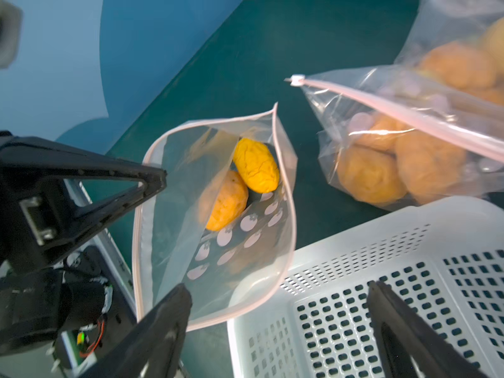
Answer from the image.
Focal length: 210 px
To center the gripper on the wrinkled orange potato at (x=368, y=175), go left or right? Answer: Right.
How much more forward travel do the fingers need to be level with the wrinkled orange potato at (x=368, y=175)? Report lengths in mm. Answer: 170 millimetres.
Verify: TCP axis passes within 19 millimetres of the yellow potato at (x=252, y=158). Yes or no? Answer: No.
What forward distance along the gripper's axis separates the fingertips from the yellow potato at (x=252, y=158)? Report lengths in mm. Answer: 206 millimetres.
how far forward must the claw go to be level with the white perforated basket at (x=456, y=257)
Report lengths in mm. Answer: 115 millimetres.
Determine the left-right offset of the white perforated basket from the fingertips. Report lengths in mm. Answer: Right: 202 millimetres.
